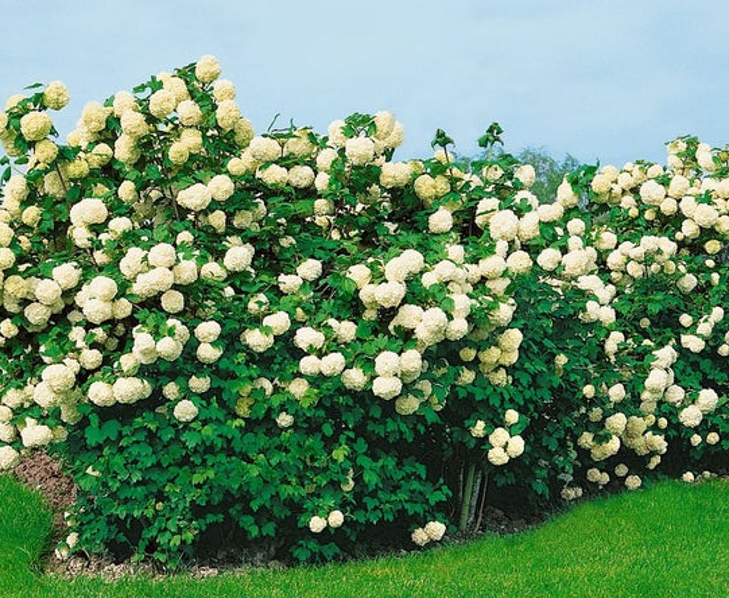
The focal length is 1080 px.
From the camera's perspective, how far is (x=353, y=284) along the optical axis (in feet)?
19.9

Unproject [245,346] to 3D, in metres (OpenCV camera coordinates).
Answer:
(-0.68, 0.27, 6.24)

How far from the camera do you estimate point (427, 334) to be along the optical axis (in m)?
5.92

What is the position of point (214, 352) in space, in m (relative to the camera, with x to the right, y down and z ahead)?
(-0.82, 0.29, 5.98)

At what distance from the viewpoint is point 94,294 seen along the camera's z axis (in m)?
5.97

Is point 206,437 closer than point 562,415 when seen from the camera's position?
Yes

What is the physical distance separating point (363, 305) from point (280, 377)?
0.66 metres

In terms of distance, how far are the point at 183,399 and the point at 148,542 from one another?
1.14 m

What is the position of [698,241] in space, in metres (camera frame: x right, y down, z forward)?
(2.69, -0.46, 8.59)

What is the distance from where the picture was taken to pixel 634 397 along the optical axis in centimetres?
786

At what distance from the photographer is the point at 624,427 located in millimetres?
7499

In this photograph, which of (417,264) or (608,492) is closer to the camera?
(417,264)

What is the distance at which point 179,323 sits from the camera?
5946 mm

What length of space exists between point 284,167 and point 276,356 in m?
1.25

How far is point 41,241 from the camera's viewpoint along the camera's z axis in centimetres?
654

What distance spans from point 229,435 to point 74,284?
4.00 ft

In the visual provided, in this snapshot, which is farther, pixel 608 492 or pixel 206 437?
pixel 608 492

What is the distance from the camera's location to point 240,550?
672 centimetres

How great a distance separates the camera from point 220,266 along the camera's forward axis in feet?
20.9

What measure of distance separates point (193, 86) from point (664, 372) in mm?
3774

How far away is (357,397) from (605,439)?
2.08 meters
